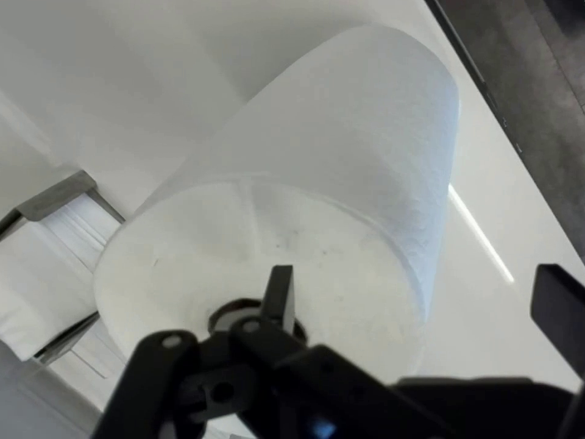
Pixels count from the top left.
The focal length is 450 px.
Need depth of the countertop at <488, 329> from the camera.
Roughly 55.0 cm from the viewpoint.
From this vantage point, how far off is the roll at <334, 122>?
Close to 22.7 cm.
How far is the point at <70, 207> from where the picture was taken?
Estimated at 53.6 cm.
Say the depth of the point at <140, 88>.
Around 50.8 cm.
